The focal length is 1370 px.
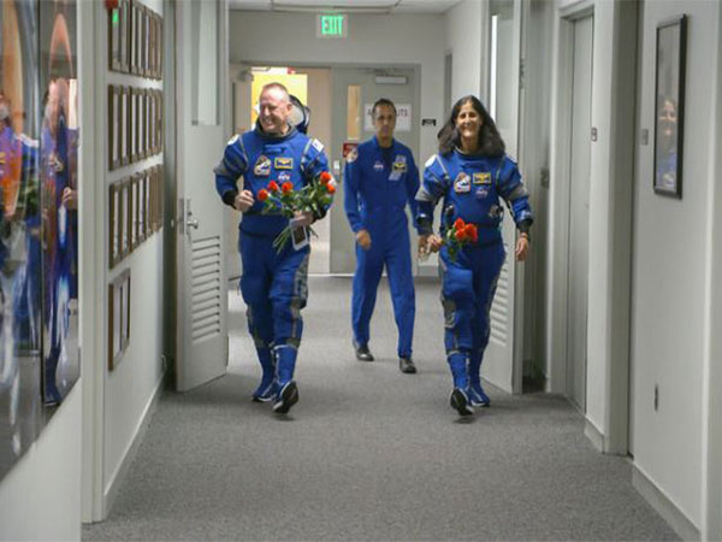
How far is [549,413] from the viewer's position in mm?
7230

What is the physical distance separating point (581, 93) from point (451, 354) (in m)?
1.63

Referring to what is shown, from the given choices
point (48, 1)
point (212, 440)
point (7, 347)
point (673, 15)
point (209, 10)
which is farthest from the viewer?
point (209, 10)

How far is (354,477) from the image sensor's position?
582 cm

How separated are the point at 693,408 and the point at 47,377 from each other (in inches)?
96.3

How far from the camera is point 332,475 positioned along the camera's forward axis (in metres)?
5.85

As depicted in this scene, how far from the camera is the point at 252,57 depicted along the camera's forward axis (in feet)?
44.8

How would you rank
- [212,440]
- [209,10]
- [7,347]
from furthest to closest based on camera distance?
[209,10] > [212,440] > [7,347]

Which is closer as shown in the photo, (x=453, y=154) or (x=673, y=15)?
(x=673, y=15)

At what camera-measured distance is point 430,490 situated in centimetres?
562

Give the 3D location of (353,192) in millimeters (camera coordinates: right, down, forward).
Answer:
(-50, -499, 8672)

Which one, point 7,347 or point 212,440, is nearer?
point 7,347

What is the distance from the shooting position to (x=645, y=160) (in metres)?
5.57

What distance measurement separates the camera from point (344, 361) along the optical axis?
29.1 ft

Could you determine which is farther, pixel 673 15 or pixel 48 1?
pixel 673 15

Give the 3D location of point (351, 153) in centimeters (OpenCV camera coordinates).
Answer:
(-6, -75, 871)

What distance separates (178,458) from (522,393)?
2.42 m

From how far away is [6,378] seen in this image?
2.72 meters

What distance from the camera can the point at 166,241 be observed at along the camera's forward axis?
310 inches

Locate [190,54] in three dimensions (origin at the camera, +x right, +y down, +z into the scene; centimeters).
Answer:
(-96, -122, 775)

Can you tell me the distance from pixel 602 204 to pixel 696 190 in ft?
5.40

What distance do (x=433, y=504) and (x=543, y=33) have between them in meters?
3.41

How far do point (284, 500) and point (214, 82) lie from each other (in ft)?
10.8
